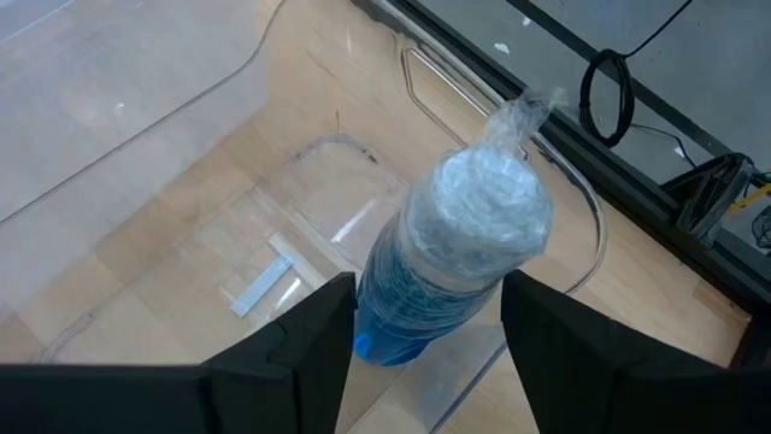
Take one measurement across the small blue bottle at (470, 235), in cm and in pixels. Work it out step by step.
Real size ≈ 3.0 cm
Edge pixels: (419, 180), (507, 274)
Size in pixels = √((507 - 419)² + (274 - 180)²) = 129 px
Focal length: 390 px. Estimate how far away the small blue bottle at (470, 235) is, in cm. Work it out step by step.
Distance from the camera = focal length × real size / size in pixels = 390 × 3.0 / 129 = 9.1 cm
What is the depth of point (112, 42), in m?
0.270
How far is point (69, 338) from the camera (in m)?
0.209
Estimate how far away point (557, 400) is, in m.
0.076
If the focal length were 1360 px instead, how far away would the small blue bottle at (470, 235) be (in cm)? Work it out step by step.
Distance from the camera = focal length × real size / size in pixels = 1360 × 3.0 / 129 = 31.6 cm
